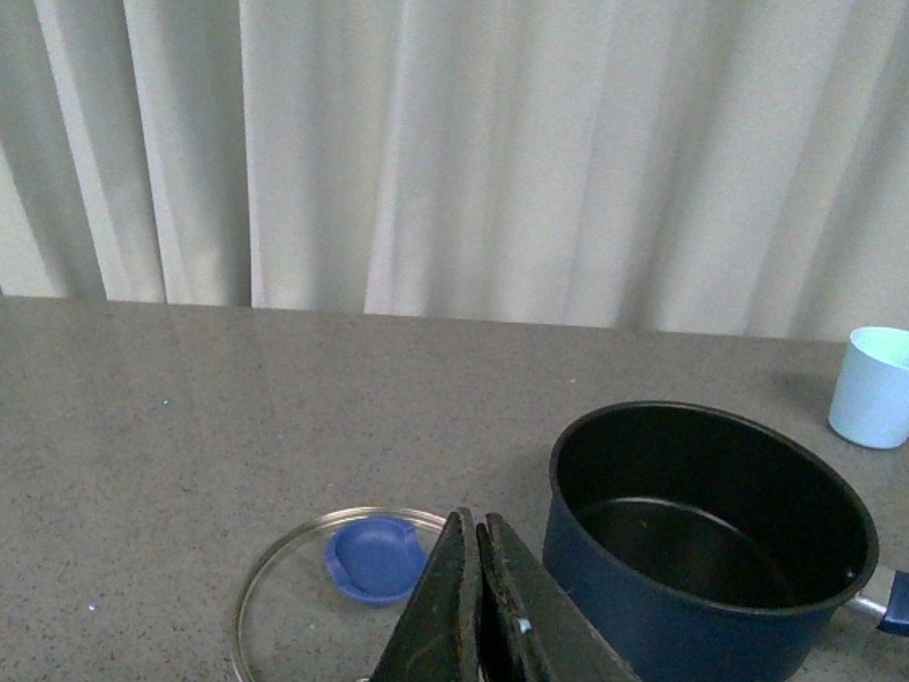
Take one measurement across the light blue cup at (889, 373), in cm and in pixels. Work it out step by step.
Actual span ≈ 10.3 cm
Opposite edges: (871, 446), (900, 331)
Span in pixels = √((900 - 871)² + (446 - 331)²) = 119 px
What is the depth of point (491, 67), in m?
0.600
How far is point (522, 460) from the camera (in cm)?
51.1
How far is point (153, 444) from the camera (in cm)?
52.3
